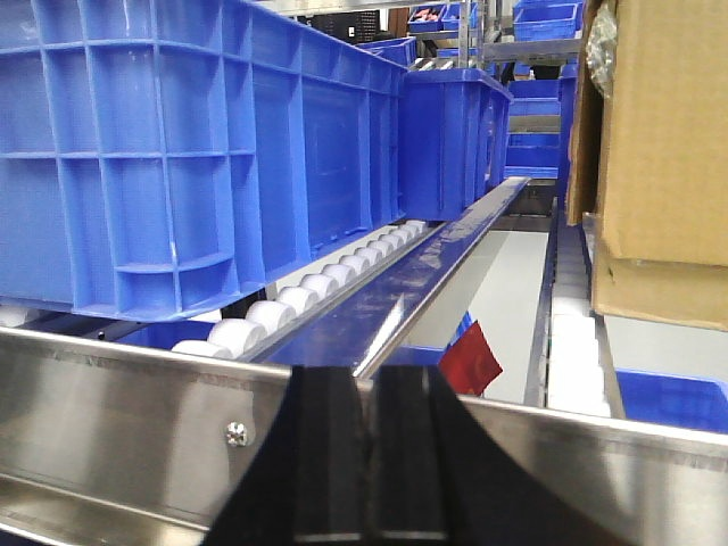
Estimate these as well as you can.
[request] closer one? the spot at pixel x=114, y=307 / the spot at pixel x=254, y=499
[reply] The spot at pixel x=254, y=499 is in front.
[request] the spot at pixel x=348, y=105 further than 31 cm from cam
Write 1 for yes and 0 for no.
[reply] 1
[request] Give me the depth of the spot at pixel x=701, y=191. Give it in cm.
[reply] 28.2 cm.
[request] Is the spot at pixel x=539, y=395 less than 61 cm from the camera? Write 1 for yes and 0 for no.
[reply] 1
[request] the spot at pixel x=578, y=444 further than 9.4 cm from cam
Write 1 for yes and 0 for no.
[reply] 1
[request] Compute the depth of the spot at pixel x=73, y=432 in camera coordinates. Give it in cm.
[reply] That's 22.2 cm.
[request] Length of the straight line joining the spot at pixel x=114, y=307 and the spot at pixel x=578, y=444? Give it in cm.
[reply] About 22.5 cm apart.
